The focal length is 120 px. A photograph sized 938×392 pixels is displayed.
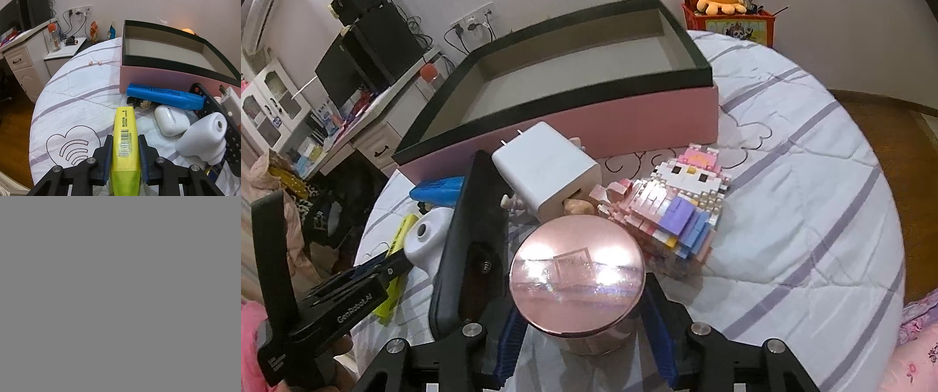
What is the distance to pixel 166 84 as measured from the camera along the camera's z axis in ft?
0.502

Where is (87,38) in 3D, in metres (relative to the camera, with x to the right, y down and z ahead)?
(-0.340, -0.627, 1.055)

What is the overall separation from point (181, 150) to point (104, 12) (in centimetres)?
116.3

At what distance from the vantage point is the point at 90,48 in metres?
0.267

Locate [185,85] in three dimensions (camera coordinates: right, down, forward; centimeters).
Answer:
(9.6, -2.1, 15.2)

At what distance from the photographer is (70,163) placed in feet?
0.323

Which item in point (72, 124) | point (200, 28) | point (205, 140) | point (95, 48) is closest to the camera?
point (205, 140)

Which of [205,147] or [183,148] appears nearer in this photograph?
[205,147]

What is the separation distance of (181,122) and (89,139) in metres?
0.109

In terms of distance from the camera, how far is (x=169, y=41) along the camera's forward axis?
31.2 cm

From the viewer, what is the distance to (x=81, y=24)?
36.96 inches

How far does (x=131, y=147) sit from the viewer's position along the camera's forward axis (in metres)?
0.100

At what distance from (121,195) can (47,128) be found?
0.378ft

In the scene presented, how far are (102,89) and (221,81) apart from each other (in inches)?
7.81

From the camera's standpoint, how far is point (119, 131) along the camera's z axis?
0.114 metres

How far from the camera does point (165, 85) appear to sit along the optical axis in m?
0.155

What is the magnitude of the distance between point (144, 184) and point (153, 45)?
12.19 inches

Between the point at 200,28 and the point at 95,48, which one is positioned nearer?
the point at 95,48

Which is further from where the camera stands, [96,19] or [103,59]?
[96,19]

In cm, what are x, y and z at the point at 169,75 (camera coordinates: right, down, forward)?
(6.4, -3.1, 14.2)

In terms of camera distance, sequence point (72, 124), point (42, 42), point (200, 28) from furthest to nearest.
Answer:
point (200, 28) > point (42, 42) > point (72, 124)

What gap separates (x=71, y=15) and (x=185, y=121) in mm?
1241

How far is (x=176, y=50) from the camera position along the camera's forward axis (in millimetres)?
289
